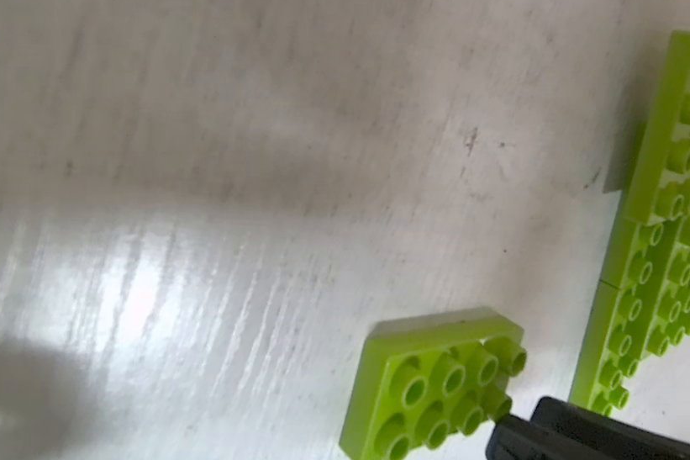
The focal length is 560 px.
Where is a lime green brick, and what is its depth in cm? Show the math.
Location: (434, 374)
Edge pixels: (425, 327), (437, 446)
Span in the image = √((437 − 425)² + (446 − 327)²) = 120 px
Real span ≈ 3.6 cm
Depth = focal length × real span / span in the image = 560 × 3.6 / 120 = 16.8 cm
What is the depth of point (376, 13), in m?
0.12
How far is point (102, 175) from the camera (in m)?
0.09
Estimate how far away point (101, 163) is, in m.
0.09
